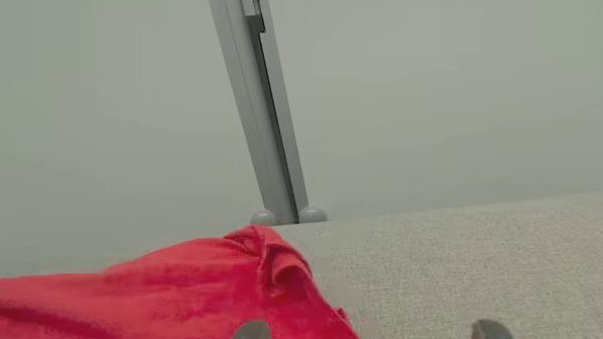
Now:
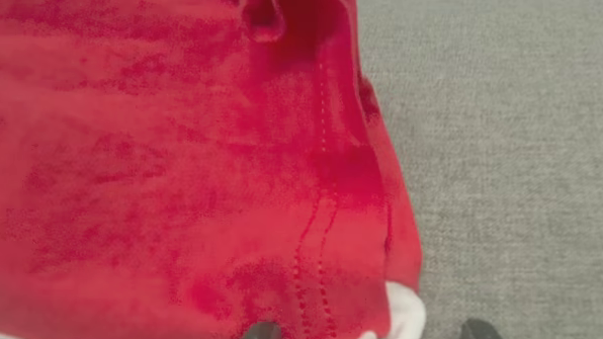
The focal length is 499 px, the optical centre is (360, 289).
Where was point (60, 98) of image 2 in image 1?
out of view
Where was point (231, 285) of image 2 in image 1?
out of view
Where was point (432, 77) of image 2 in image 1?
hidden
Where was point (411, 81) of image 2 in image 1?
hidden
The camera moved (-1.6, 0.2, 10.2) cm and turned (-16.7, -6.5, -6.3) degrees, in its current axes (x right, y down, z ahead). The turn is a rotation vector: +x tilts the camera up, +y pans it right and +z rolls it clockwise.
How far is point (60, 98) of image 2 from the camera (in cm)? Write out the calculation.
Match in image 1: out of view, so can't triangulate
Depth ≈ 11.8 cm
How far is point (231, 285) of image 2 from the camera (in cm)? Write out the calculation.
Match in image 1: out of view, so can't triangulate
Depth ≈ 10.4 cm
